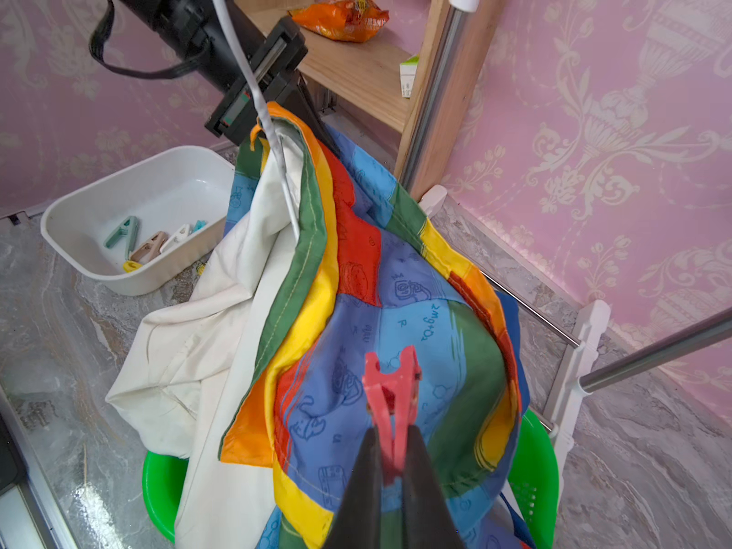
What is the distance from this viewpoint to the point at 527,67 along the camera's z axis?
0.479 meters

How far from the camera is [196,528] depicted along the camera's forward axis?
23.4 centimetres

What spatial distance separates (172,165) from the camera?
0.543 m

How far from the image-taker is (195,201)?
1.848ft

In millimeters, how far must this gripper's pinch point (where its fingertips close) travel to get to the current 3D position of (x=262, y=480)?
168

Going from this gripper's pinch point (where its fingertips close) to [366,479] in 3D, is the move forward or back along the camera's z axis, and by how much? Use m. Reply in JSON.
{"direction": "back", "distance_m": 0.023}

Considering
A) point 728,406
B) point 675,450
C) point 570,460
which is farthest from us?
point 728,406

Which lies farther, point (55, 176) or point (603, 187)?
point (55, 176)

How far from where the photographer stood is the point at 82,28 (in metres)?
0.465

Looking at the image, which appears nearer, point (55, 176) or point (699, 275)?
point (699, 275)

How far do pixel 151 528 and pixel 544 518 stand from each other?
406 millimetres

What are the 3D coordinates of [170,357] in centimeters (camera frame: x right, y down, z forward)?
(-17.5, 6.9, 29.3)

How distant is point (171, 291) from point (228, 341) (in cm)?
24.7

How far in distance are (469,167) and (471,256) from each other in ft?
0.604

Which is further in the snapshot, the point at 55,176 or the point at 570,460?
the point at 55,176

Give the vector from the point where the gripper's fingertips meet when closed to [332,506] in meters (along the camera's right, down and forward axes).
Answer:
(-0.020, 0.035, 0.027)

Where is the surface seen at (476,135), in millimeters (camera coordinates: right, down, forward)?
(223, -259, 597)

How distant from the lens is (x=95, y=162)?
584 mm

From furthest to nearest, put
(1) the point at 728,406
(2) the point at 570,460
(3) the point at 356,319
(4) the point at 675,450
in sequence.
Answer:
(1) the point at 728,406 > (4) the point at 675,450 > (2) the point at 570,460 > (3) the point at 356,319

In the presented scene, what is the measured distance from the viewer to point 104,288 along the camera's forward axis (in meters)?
0.462

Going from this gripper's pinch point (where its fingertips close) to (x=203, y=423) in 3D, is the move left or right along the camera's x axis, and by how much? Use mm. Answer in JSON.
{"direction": "left", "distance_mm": 138}

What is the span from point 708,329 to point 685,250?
22.6cm

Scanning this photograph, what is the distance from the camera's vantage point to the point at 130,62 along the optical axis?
0.525 metres

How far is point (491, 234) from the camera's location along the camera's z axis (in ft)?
2.153

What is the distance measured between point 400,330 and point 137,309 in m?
0.433

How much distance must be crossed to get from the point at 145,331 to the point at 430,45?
41.1 centimetres

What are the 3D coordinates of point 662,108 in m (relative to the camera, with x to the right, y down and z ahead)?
(0.405, -0.211, 0.386)
